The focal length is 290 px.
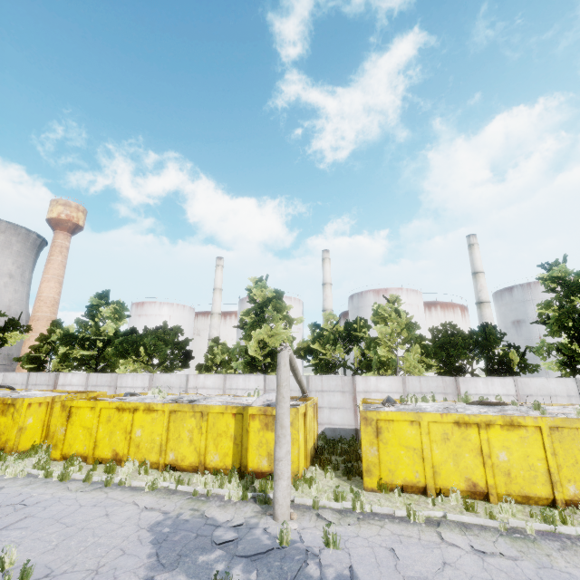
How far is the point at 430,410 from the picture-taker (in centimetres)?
1140

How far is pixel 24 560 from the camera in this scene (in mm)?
6410

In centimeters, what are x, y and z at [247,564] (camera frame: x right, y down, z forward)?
(-91, 593, 628)

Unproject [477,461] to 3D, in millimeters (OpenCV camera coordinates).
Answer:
(6226, 5714, 9648)

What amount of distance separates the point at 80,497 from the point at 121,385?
13240 mm

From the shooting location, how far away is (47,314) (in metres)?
63.5

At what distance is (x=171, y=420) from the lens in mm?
12492

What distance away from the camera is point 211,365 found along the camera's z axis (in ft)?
103

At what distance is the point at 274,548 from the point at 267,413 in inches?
195

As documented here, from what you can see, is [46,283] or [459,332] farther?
[46,283]

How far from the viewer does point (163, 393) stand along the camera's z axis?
14.4 meters

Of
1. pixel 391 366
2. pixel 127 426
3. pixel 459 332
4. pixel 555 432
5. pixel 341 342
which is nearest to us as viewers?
pixel 555 432

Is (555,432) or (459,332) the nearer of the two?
(555,432)

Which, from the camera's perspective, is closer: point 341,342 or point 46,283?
point 341,342

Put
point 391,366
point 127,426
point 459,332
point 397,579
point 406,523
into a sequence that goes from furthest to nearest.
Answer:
point 459,332 → point 391,366 → point 127,426 → point 406,523 → point 397,579

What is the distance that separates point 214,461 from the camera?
38.2ft

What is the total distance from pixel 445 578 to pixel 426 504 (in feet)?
11.8

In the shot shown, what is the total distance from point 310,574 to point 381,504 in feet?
11.8

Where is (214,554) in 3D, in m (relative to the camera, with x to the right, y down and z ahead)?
(-1.70, 5.95, 6.53)

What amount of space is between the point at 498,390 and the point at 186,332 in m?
56.5

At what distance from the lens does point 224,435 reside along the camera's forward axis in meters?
11.8

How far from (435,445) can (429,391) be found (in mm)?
7545

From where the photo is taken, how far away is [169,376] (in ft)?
68.9
